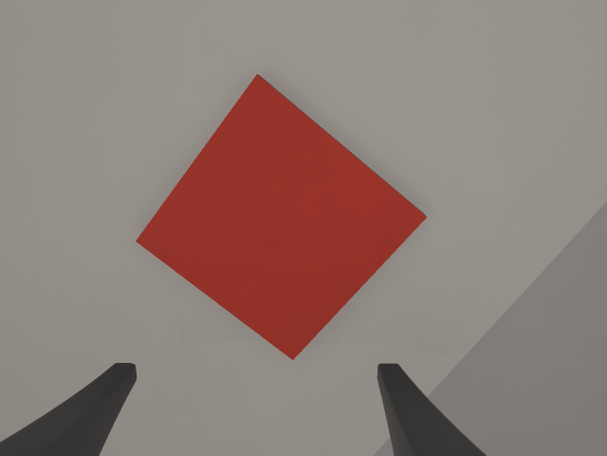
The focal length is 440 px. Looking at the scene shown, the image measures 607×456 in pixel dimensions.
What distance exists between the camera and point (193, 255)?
120 millimetres

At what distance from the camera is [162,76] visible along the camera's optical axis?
11.1 centimetres

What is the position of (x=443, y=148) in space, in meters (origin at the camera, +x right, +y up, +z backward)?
(0.035, 0.020, -0.111)

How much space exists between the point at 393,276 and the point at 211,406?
7.0cm

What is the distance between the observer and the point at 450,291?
0.121 metres

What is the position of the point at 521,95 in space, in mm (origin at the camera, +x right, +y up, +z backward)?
(53, 32, -106)

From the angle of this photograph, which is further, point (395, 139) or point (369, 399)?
point (369, 399)

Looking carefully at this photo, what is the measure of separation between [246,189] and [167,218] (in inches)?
0.91

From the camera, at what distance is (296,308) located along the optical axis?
0.398 feet

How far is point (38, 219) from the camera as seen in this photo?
124 mm

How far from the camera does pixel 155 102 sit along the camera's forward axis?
11.3 cm

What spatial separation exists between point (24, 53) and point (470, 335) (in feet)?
0.463

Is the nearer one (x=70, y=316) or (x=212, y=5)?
(x=212, y=5)

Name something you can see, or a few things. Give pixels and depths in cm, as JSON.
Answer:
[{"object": "tile", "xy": [279, 220], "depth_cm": 11.5}]

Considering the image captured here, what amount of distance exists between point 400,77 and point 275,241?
52 millimetres

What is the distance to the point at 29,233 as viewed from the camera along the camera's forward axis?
0.411 feet

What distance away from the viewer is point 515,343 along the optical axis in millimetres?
123
